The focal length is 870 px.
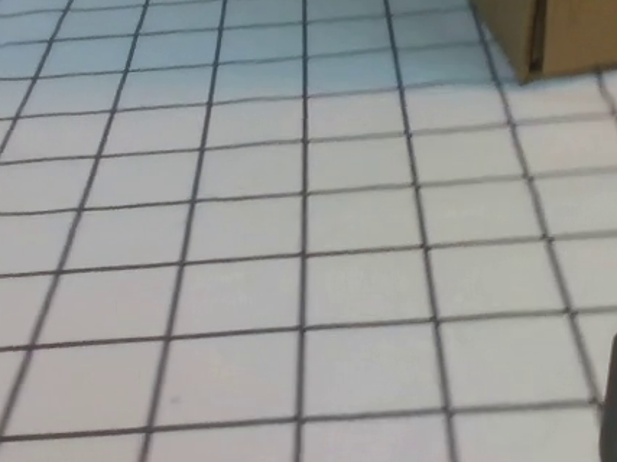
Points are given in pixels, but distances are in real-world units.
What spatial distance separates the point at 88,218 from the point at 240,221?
63 mm

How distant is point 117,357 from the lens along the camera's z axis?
0.993 ft

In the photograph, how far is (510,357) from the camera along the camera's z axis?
29.1 cm

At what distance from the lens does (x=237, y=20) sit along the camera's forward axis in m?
0.48

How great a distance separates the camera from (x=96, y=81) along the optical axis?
0.45 meters

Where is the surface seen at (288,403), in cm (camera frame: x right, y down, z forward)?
(-0.6, 5.5, 28.3)

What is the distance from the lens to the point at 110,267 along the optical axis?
0.34 m

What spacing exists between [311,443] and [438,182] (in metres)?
0.14

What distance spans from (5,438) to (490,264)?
0.578ft

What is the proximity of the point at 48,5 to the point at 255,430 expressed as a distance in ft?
1.11

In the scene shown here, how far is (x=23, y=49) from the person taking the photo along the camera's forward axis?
0.48 metres

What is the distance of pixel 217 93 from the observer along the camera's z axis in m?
0.43

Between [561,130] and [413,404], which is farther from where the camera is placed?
[561,130]

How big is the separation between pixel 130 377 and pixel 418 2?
285 millimetres

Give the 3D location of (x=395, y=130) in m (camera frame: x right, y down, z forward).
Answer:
(0.039, -0.046, 0.394)

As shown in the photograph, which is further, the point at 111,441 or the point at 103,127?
the point at 103,127

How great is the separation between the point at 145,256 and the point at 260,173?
0.07 metres

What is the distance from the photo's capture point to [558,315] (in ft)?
1.00

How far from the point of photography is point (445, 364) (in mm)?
291

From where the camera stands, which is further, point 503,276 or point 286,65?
point 286,65

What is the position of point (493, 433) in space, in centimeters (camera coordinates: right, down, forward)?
(5.7, 6.2, 26.9)
